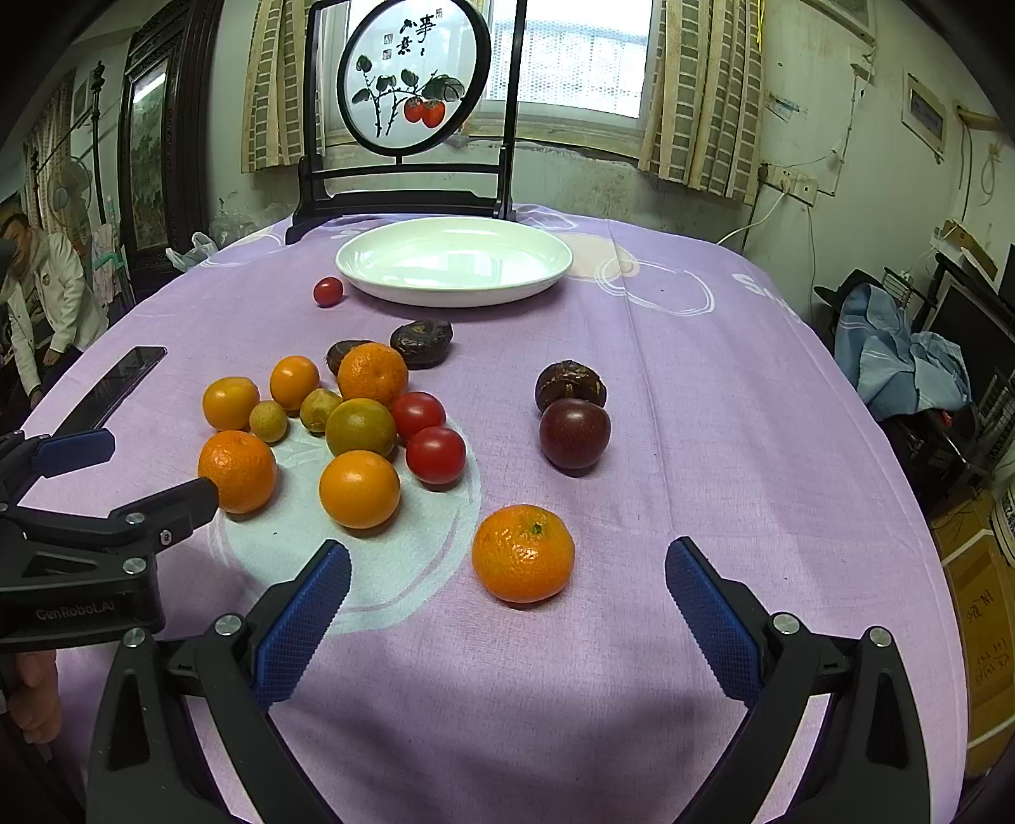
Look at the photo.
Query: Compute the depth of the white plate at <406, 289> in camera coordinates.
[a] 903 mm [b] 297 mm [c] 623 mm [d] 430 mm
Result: [b] 297 mm
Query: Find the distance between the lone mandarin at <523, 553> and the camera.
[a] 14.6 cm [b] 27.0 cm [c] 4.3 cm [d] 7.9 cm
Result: [a] 14.6 cm
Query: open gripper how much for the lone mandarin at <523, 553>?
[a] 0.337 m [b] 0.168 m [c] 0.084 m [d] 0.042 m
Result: [d] 0.042 m
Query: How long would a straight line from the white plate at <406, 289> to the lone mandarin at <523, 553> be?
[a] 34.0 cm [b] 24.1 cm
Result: [b] 24.1 cm
